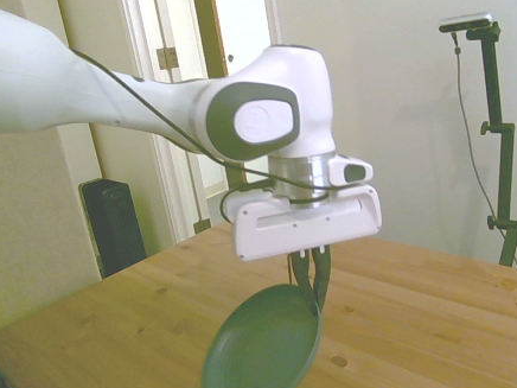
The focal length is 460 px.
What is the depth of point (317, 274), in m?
0.616
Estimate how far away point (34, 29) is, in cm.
39.3
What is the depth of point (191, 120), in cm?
52.6
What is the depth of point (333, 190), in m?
0.595
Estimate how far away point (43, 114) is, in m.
0.401
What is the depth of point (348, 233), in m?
0.614
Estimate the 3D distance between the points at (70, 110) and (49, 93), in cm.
4.9
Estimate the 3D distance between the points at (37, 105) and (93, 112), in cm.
11.2
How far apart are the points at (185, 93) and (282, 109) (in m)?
0.140
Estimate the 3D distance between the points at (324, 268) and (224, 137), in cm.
24.0
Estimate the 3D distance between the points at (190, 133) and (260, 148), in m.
0.096
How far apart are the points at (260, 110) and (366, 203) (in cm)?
20.8
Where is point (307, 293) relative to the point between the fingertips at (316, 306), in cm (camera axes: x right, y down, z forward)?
-1.1, -2.3, -1.9
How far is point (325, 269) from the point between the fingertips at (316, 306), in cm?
5.8
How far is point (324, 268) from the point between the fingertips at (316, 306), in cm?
5.9
